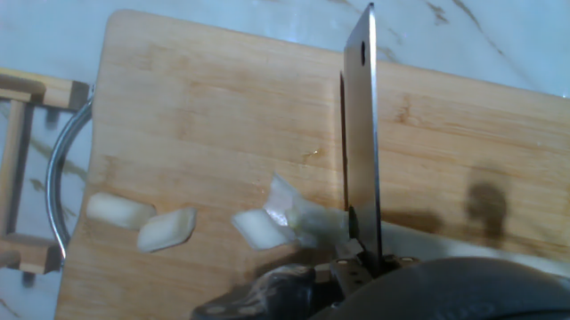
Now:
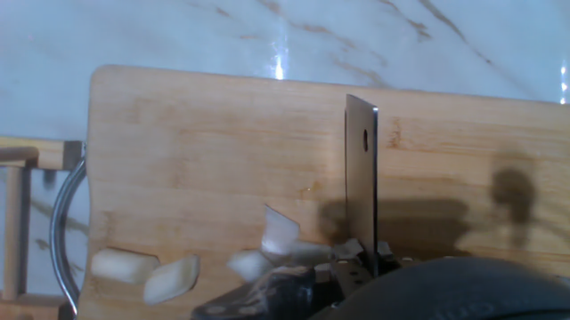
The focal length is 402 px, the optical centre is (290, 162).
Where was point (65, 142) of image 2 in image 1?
[73, 82]
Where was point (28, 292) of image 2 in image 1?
[18, 231]
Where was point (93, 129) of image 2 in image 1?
[104, 71]
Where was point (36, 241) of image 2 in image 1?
[32, 180]
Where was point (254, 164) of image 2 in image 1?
[262, 124]
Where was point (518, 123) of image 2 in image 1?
[524, 111]
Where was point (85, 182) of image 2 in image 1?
[89, 124]
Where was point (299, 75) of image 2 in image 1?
[315, 43]
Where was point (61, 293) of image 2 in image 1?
[51, 236]
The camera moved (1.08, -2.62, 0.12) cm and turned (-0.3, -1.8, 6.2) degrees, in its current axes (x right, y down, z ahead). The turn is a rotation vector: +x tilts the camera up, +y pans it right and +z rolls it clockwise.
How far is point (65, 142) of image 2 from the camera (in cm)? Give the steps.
Same point in image 1: (73, 82)
Lens distortion: small
Without the rotation = (73, 82) rotated by (0.3, 1.8, -6.2) degrees = (82, 104)
Shift in y = 104 - 142 = -38 px
Pixels from centre = 104 - 162 = -58 px
Depth = (focal length * move down - pixels from centre * move ahead) / shift = (402 * (-2.62) - (-58) * 0.12) / (-38) = (-1053.24 - (-6.96)) / (-38) = -1046.28 / (-38) = 27.5 cm
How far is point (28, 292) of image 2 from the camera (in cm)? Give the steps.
Same point in image 1: (18, 231)
Lens distortion: small
Without the rotation = (18, 231) rotated by (0.3, 1.8, -6.2) degrees = (45, 255)
Shift in y = 255 - 292 = -37 px
Pixels from centre = 255 - 162 = 93 px
Depth = (focal length * move down - pixels from centre * move ahead) / shift = (402 * (-2.62) - 93 * 0.12) / (-37) = (-1053.24 - 11.16) / (-37) = -1064.4 / (-37) = 28.8 cm
